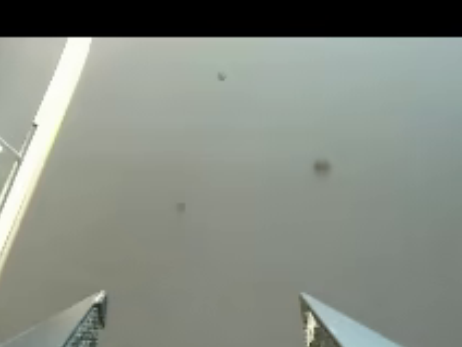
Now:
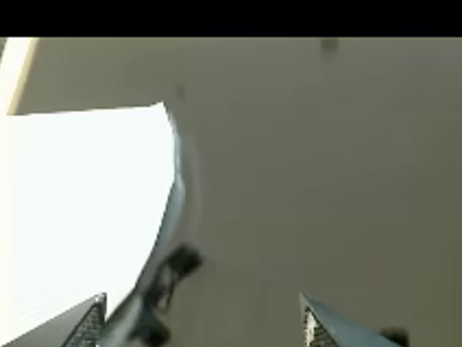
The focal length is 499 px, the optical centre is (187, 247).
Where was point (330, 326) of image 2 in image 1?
on the gripper
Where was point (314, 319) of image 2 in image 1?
on the gripper
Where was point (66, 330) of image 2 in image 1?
on the gripper
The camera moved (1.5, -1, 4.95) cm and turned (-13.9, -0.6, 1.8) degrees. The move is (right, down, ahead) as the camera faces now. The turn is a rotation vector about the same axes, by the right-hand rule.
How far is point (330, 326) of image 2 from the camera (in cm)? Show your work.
Match in image 1: it moves with the camera, so can't triangulate
Estimated depth ≈ 13.9 cm
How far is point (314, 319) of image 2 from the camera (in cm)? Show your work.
Match in image 1: it moves with the camera, so can't triangulate
Estimated depth ≈ 14.9 cm
